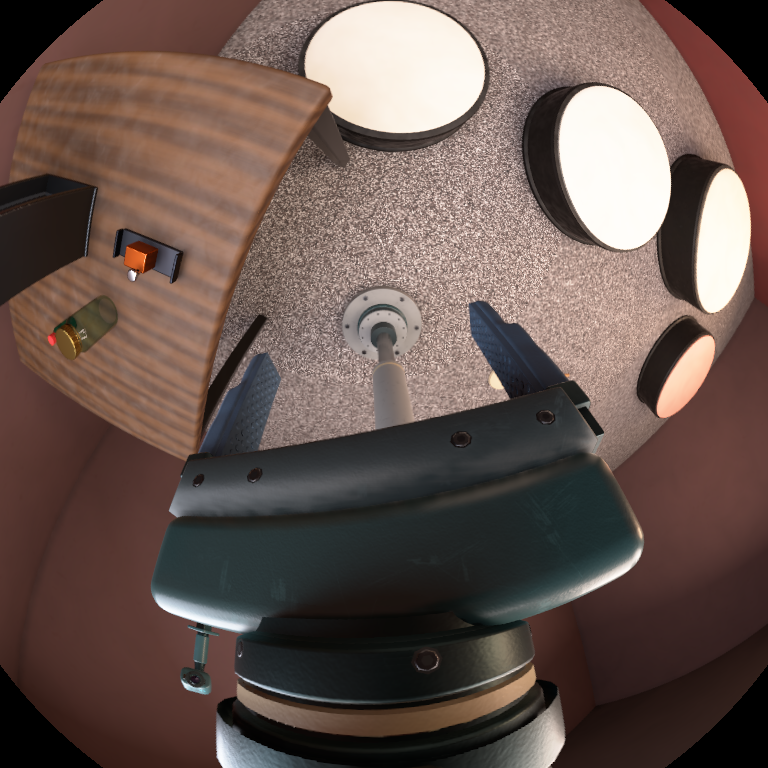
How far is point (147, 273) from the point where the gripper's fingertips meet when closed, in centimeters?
47.8

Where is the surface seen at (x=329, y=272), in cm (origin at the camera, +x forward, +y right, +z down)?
(120.1, -24.4, -49.9)

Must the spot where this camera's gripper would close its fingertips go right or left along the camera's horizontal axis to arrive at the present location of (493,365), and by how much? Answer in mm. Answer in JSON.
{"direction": "right", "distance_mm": 57}

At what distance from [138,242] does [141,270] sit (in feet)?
0.177

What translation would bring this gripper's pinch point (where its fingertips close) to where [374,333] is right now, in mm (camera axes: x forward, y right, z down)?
(1071, -32, -195)

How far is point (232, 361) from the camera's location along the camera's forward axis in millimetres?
966

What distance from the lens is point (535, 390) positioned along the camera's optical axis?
83 mm

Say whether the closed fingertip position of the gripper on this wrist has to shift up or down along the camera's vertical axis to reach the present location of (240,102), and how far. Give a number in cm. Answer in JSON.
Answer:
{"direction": "up", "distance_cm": 36.2}

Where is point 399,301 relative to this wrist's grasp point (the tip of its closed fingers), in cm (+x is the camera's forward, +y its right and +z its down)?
(111.3, 7.9, -35.2)

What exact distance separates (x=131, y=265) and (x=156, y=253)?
0.047 metres

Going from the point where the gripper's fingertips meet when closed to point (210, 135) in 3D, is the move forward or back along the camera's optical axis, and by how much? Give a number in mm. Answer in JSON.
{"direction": "forward", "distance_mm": 90}

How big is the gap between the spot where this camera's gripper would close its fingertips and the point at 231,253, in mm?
351

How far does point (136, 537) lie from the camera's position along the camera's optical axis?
98.5cm

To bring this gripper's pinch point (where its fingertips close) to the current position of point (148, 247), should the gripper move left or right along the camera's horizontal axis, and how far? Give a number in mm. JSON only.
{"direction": "left", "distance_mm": 362}

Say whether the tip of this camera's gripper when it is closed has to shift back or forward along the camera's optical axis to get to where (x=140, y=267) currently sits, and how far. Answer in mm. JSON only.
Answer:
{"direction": "forward", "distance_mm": 153}

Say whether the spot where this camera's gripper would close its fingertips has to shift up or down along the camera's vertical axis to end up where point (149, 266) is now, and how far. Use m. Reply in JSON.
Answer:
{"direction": "up", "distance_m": 0.163}

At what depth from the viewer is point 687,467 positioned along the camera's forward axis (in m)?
1.771

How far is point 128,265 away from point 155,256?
0.050 m

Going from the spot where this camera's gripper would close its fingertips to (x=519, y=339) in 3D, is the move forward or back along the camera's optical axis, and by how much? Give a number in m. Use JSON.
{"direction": "back", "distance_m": 0.047}

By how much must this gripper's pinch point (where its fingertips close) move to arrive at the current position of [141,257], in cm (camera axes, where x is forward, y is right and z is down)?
(14.4, -36.0, -17.0)
